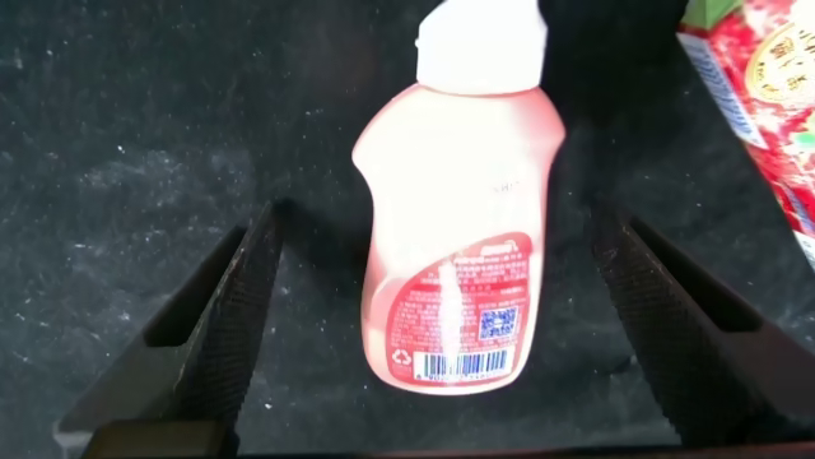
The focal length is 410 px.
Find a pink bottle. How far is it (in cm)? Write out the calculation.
Location: (452, 242)
Endpoints: (372, 197), (546, 197)
Apparent size = 546 - 372 = 174 px
Real size: about 4.4 cm
Distance from the camera = focal length * real size / apparent size = 410 * 4.4 / 174 = 10.4 cm
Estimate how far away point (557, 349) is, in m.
0.159
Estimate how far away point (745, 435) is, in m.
0.064
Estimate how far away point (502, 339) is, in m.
0.117
